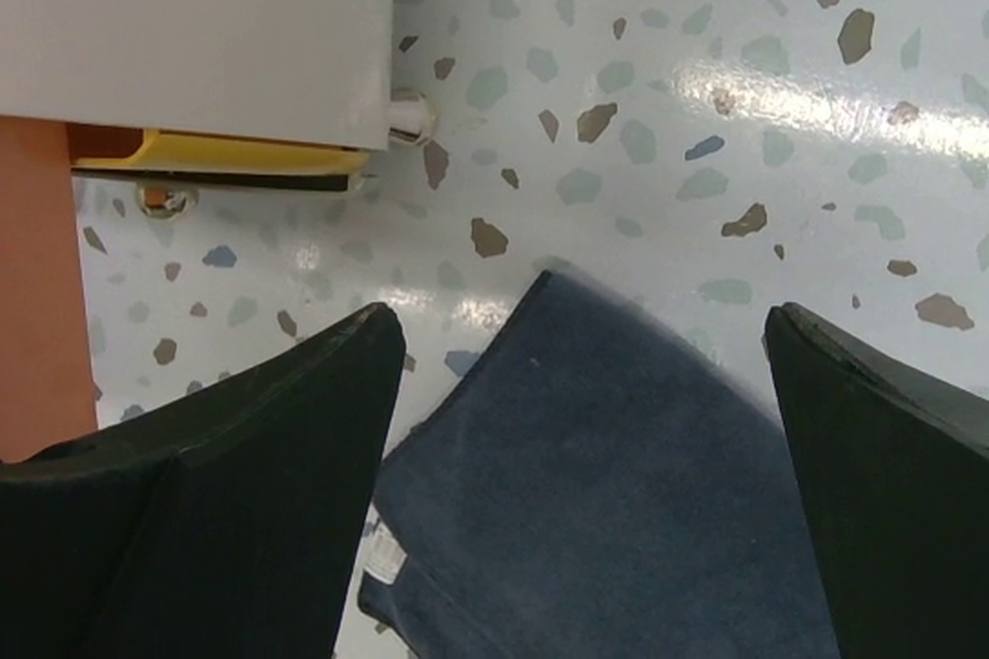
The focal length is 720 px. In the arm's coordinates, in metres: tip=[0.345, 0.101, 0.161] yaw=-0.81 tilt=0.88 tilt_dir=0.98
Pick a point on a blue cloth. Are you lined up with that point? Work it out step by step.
Blue cloth: at (592, 532)
Where the gripper would land, going straight down: (678, 268)
Gap right in the picture ≈ -0.035 m
Gap up in the picture ≈ -0.110 m
Picture right, in the arm's axes = (cos(yaw), sin(yaw)) = (cos(-0.81), sin(-0.81)) = (0.689, -0.724)
Picture up, in the arm's axes = (-sin(yaw), cos(yaw)) = (0.724, 0.689)
Move = gap right · picture right + gap up · picture up = -0.035 · (0.689, -0.724) + (-0.110) · (0.724, 0.689) = (-0.104, -0.050) m
Goal = tip + move = (0.345, 0.101) + (-0.104, -0.050) = (0.241, 0.051) m
Length of the move = √((-0.104)² + (-0.050)²) = 0.115 m
Lined up (within 0.02 m)? 0.115 ≥ 0.02, so no
